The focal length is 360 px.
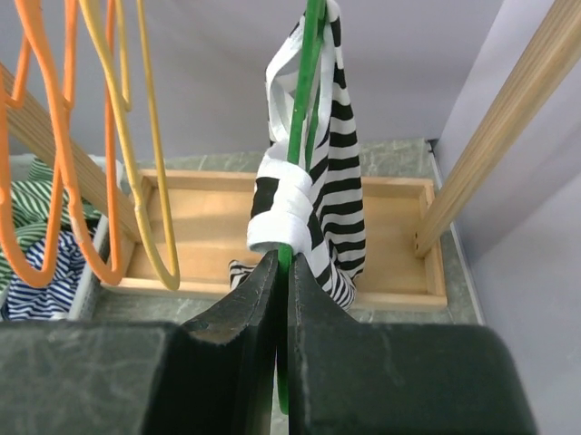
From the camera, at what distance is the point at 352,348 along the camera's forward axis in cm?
3.2

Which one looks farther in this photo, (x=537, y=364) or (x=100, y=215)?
(x=100, y=215)

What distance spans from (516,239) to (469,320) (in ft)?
0.533

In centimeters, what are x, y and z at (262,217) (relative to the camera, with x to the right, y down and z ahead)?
(-1.3, 0.1, 13.5)

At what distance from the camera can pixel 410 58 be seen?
0.594 metres

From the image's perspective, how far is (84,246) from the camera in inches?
9.79

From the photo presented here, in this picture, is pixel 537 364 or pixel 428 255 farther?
pixel 428 255

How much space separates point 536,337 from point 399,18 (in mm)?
499

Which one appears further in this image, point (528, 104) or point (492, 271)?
point (492, 271)

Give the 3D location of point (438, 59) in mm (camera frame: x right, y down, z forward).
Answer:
(239, -266, 600)

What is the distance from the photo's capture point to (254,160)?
2.506ft

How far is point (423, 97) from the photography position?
0.675 meters

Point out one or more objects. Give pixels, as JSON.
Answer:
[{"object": "hanger", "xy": [300, 111]}]

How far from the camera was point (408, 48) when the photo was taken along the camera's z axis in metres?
0.576

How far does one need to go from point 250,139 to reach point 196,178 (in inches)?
5.55

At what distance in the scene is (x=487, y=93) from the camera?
0.582 metres

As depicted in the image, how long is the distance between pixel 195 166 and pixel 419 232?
473mm

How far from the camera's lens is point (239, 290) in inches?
3.93
